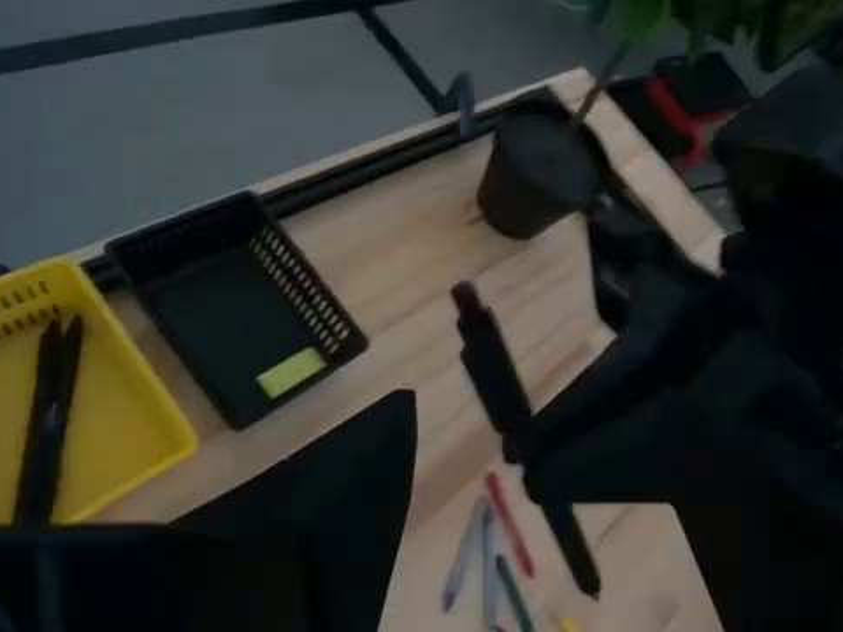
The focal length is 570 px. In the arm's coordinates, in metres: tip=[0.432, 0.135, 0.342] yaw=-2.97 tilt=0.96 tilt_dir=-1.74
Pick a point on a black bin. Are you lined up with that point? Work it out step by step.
Black bin: at (218, 281)
Going straight down, the gripper lands at: (286, 587)
Gap right in the picture: about -0.091 m
Gap up in the picture: about 0.212 m
Picture right, in the arm's axes = (cos(yaw), sin(yaw)) = (cos(-2.97), sin(-2.97)) = (-0.985, -0.171)
Picture up, in the arm's axes = (-sin(yaw), cos(yaw)) = (0.171, -0.985)
Move = gap right * picture right + gap up * picture up = -0.091 * (-0.985, -0.171) + 0.212 * (0.171, -0.985) = (0.126, -0.193) m
Goal = tip + move = (0.432, 0.135) + (0.126, -0.193) = (0.558, -0.058) m
Length of the move = sqrt(0.126^2 + (-0.193)^2) = 0.230 m
Lined up (within 0.02 m)? 0.230 >= 0.02, so no
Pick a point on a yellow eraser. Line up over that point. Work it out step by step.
Yellow eraser: at (292, 373)
Going straight down, the gripper lands at: (286, 587)
Gap right in the picture: about -0.023 m
Gap up in the picture: about 0.146 m
Picture right, in the arm's axes = (cos(yaw), sin(yaw)) = (cos(-2.97), sin(-2.97)) = (-0.985, -0.171)
Picture up, in the arm's axes = (-sin(yaw), cos(yaw)) = (0.171, -0.985)
Move = gap right * picture right + gap up * picture up = -0.023 * (-0.985, -0.171) + 0.146 * (0.171, -0.985) = (0.048, -0.140) m
Goal = tip + move = (0.432, 0.135) + (0.048, -0.140) = (0.480, -0.005) m
Length of the move = sqrt(0.048^2 + (-0.140)^2) = 0.148 m
Lined up before the move (within 0.02 m)? 0.148 >= 0.02, so no
